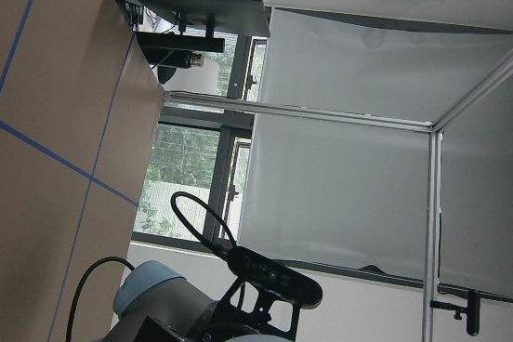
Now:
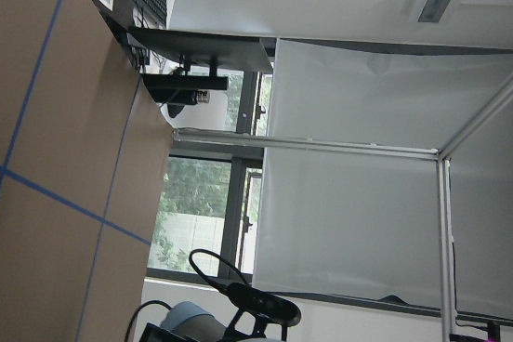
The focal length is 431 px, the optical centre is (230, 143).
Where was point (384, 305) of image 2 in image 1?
[363, 274]
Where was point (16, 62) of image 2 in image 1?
[4, 4]
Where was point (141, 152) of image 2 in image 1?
[132, 112]
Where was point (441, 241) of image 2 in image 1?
[429, 212]
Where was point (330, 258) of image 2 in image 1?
[314, 229]
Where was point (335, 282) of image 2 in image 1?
[318, 252]
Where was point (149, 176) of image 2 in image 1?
[138, 137]
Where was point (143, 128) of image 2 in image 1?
[134, 88]
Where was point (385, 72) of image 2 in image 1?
[379, 46]
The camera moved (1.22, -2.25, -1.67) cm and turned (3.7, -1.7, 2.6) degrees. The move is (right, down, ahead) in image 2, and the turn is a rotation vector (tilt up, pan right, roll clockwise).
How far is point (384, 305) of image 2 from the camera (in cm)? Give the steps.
Match in image 1: (363, 274)
Lens distortion: small
With the camera's turn undone = (363, 274) rotated by (-3.7, 1.7, -2.6) degrees = (387, 300)
Parallax in y = 300 - 305 = -5 px, too small to triangulate
Estimated depth ≈ 240.4 cm
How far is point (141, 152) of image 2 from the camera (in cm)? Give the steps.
Match in image 1: (132, 112)
Lens distortion: small
With the camera's turn undone = (132, 112) rotated by (-3.7, 1.7, -2.6) degrees = (145, 144)
Parallax in y = 144 - 152 = -8 px, too small to triangulate
Estimated depth ≈ 126.6 cm
